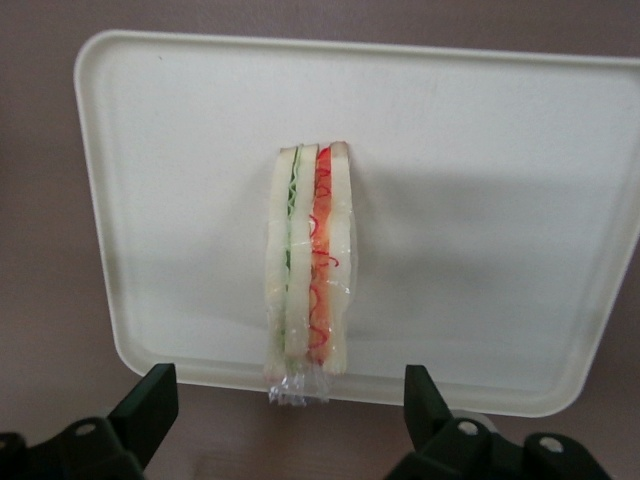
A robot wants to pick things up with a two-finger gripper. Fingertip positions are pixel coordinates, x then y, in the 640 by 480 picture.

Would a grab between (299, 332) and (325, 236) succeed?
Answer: No

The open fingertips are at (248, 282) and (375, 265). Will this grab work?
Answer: Yes

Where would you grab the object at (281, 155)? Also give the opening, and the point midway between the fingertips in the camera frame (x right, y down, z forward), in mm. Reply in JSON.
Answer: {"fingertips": [[249, 262], [372, 257]], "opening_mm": 72, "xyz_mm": [-7, 8, 225]}

